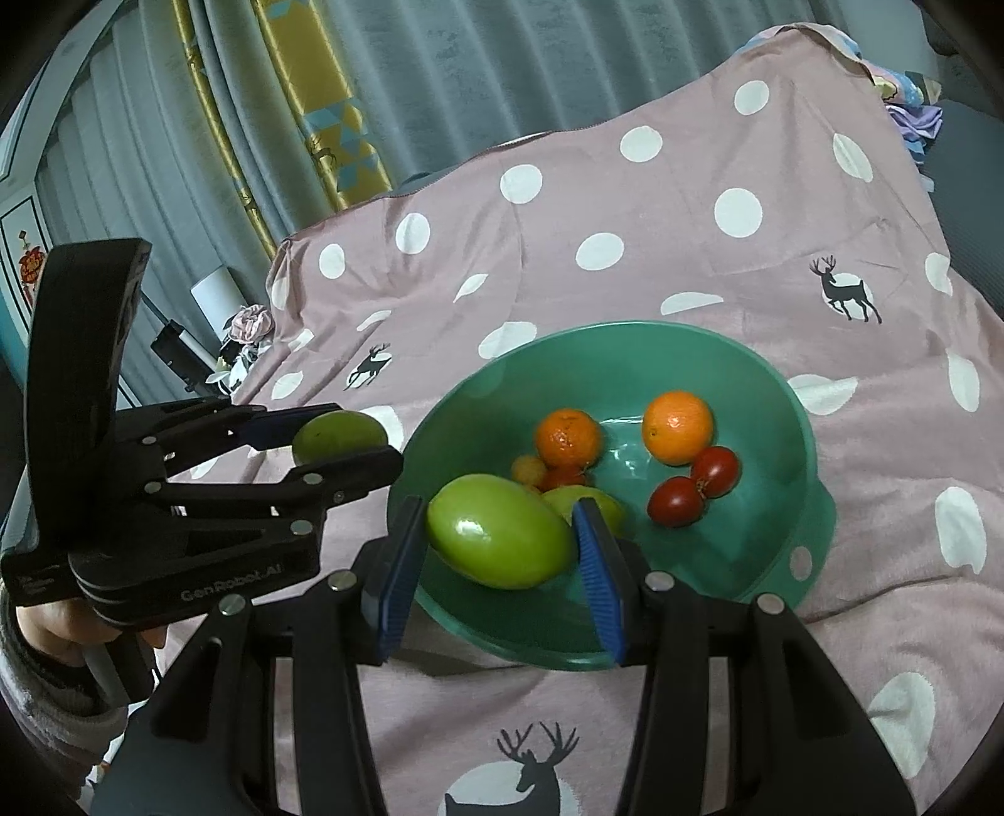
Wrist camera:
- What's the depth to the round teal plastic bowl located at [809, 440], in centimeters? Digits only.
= 12.1
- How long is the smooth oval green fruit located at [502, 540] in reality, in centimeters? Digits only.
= 4.5
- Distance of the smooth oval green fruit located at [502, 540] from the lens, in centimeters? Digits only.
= 9.9
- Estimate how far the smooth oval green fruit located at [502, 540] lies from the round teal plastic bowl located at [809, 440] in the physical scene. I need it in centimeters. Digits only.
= 12.9
